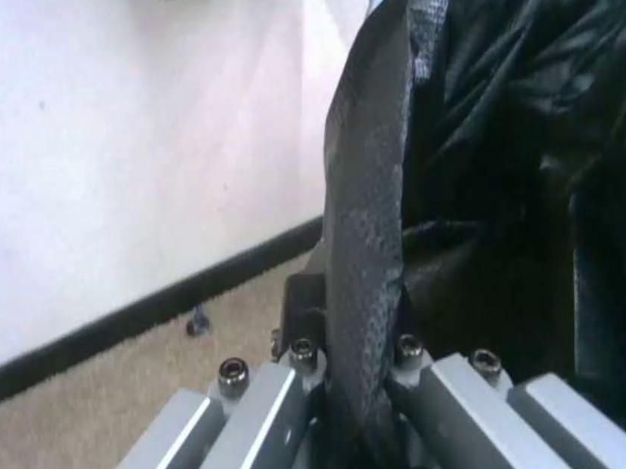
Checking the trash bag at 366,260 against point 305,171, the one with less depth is the trash bag at 366,260.
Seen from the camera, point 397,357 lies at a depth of 10.0 cm.
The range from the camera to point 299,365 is 10.0 cm.
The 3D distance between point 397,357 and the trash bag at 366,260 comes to 2.1 cm.
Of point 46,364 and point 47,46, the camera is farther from point 46,364.
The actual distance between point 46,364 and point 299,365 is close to 65.1 cm.
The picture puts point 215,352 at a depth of 61.8 cm.
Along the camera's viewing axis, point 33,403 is 56.7 cm out.
